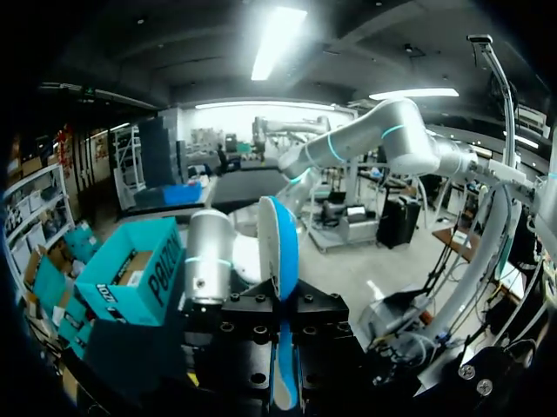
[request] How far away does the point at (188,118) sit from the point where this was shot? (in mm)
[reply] roughly 4060 millimeters
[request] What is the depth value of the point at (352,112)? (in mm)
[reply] roughly 4502 millimeters
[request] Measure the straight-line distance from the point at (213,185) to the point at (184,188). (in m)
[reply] roughly 0.418 meters
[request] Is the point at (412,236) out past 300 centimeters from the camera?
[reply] no
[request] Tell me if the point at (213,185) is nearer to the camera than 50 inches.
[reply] no
